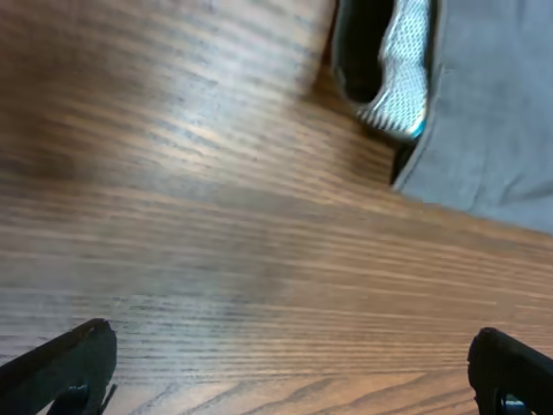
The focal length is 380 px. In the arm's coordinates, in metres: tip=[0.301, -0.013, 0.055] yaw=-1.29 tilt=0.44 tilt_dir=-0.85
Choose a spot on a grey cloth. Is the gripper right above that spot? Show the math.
Grey cloth: pixel (538, 155)
Going straight down, the gripper lands at: (229, 248)
Error right in the image ≈ 0.169 m
Error up in the image ≈ 0.034 m
Image right, in the arm's axes = (cos(yaw), sin(yaw)) = (cos(-1.29), sin(-1.29)) = (0.277, -0.961)
Image up, in the arm's axes = (-sin(yaw), cos(yaw)) = (0.961, 0.277)
Move = error right × image right + error up × image up = 0.169 × (0.277, -0.961) + 0.034 × (0.961, 0.277) = (0.079, -0.153) m
New position = tip + move = (0.301, -0.013) + (0.079, -0.153) = (0.380, -0.166) m
Distance to move = √(0.079² + (-0.153)²) = 0.172 m
Lined up (within 0.02 m)? 0.172 ≥ 0.02, so no
